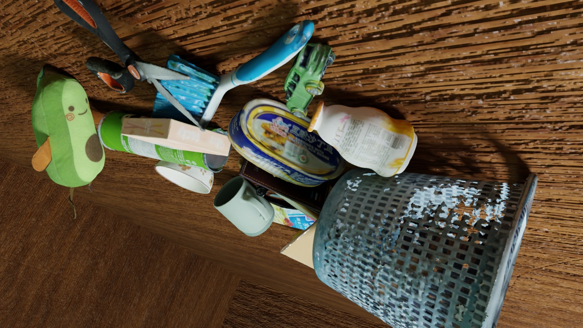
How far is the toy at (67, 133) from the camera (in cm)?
71.4
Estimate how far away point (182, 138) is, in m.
0.535
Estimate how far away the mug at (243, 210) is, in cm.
83.6
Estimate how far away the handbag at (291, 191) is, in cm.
68.7
